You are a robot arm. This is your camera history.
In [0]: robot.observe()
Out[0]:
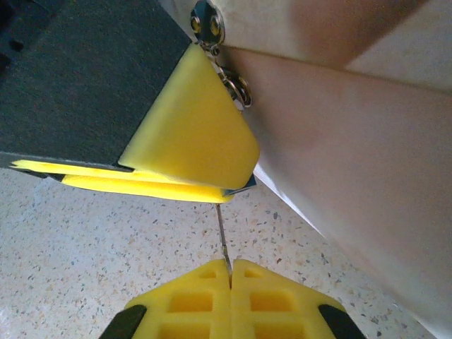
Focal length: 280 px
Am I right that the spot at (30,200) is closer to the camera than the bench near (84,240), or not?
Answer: no
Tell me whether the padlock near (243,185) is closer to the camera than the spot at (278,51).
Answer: no
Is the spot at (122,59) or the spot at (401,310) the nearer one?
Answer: the spot at (122,59)
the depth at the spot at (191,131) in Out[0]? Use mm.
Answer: About 70 mm from the camera.
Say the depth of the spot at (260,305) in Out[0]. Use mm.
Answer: Roughly 74 mm.
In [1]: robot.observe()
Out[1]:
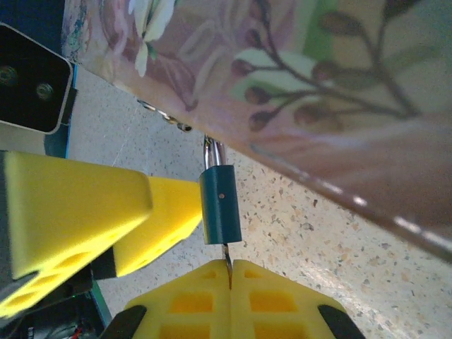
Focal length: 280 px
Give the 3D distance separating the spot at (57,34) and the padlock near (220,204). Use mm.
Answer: That's roughly 639 mm.
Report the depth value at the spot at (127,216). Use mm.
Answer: 84 mm or so.
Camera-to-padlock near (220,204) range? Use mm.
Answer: That's 85 mm.
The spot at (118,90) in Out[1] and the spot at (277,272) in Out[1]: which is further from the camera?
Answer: The farther one is the spot at (118,90) in Out[1].
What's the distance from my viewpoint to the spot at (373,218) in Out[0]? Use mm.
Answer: The spot at (373,218) in Out[0] sits about 76 mm away.
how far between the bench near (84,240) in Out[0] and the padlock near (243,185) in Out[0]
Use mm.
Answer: I'd say 206 mm.
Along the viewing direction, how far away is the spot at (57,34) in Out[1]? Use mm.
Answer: Close to 547 mm.
